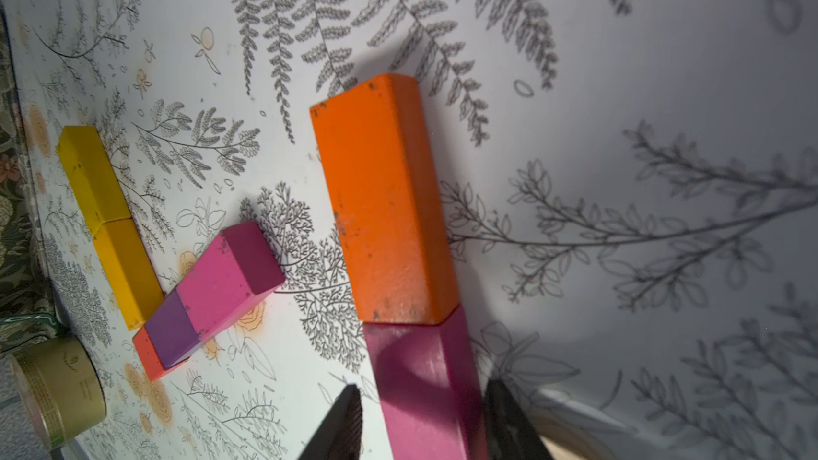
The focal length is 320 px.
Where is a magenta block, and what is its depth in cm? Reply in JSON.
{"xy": [427, 416], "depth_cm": 8.8}
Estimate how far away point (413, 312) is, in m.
0.084
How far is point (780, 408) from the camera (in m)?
0.063
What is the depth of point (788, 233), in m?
0.058
